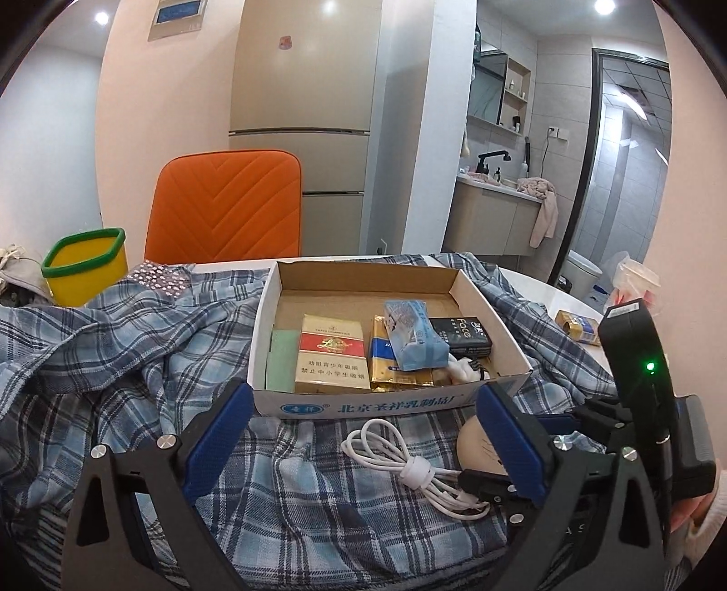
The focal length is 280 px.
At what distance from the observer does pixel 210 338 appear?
25.7 cm

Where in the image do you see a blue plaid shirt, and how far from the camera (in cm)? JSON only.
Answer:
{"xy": [136, 346], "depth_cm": 19.0}

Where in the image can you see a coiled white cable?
(409, 468)

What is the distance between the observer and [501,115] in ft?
4.70

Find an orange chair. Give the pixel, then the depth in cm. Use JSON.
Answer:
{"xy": [227, 205], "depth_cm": 44.8}

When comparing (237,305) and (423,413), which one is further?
(237,305)

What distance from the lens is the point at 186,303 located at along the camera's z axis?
297 mm

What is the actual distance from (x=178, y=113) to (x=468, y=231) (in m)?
1.67

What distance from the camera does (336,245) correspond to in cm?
112.2

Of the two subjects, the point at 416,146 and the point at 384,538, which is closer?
the point at 384,538

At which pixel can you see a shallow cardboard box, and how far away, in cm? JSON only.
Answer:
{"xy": [364, 405], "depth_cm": 19.5}

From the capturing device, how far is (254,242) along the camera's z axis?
1.514 feet

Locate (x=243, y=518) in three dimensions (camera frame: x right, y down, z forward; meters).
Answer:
(-0.069, 0.125, 0.116)

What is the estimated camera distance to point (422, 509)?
146 mm

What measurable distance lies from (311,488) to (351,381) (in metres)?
0.08

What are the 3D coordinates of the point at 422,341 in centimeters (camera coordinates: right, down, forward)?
(4.8, 3.0, 21.8)

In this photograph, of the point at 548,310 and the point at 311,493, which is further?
the point at 548,310

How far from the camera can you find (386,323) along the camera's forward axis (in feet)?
0.87

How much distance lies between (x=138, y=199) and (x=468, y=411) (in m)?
1.72

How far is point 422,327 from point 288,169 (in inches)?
14.44

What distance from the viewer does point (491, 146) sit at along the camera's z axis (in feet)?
5.17
